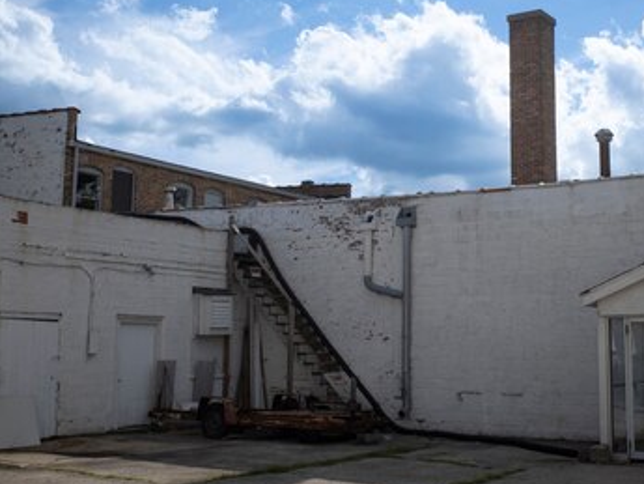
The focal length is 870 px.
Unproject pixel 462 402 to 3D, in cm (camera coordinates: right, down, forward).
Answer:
(276, 317, 1700)

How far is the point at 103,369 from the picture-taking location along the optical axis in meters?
16.9

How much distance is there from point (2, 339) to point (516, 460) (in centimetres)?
877

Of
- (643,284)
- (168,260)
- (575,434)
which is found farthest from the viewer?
(168,260)

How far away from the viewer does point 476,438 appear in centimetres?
1628

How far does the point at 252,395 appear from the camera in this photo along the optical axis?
19.0 meters

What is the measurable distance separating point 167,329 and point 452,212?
6.35 metres

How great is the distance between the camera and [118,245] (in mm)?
17499

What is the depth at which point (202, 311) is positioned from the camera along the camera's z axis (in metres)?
18.9

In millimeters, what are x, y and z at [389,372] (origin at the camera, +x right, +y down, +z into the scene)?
(1407, 2716, 18059)

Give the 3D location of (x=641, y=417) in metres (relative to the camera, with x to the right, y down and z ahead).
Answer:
(4.78, 2.64, 12.70)

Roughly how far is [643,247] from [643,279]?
2683 millimetres

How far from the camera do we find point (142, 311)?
17.8m

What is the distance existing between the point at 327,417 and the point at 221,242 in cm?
591

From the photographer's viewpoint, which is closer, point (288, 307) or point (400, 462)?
point (400, 462)

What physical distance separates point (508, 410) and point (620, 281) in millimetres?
4521

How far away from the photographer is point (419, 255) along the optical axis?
1791cm

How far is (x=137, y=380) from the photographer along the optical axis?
17.7 metres

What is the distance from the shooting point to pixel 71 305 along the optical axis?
1652cm

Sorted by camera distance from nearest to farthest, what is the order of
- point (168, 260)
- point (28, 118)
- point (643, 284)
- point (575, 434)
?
1. point (643, 284)
2. point (575, 434)
3. point (168, 260)
4. point (28, 118)

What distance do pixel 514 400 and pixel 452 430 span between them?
1.47m

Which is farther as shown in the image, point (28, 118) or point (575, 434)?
point (28, 118)

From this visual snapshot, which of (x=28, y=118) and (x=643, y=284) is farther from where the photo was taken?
(x=28, y=118)
